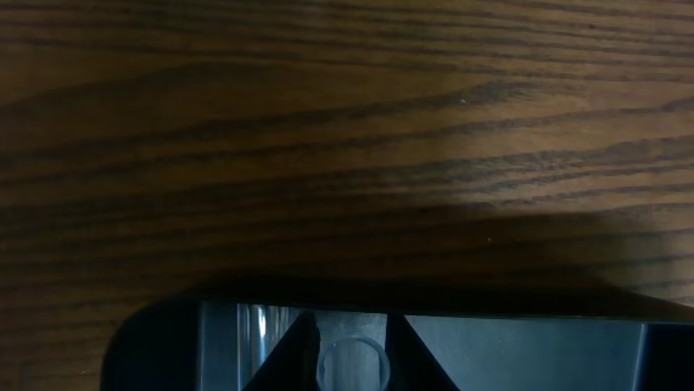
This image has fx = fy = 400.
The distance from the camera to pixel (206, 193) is 5.4 inches.
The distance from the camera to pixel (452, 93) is 5.4 inches.
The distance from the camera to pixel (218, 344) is 5.4 inches.
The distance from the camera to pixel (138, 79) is 5.2 inches.
